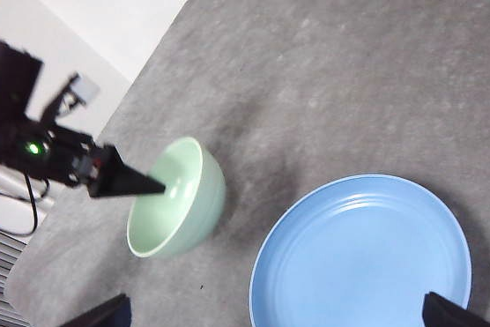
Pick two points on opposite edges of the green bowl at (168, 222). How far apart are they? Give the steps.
Real size ≈ 12.2 cm
Opposite edges: (153, 255), (207, 150)
Size in pixels = sqrt((207 - 153)^2 + (255 - 150)^2) = 118 px
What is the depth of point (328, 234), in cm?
39.2
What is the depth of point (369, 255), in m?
0.36
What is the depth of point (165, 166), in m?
0.49
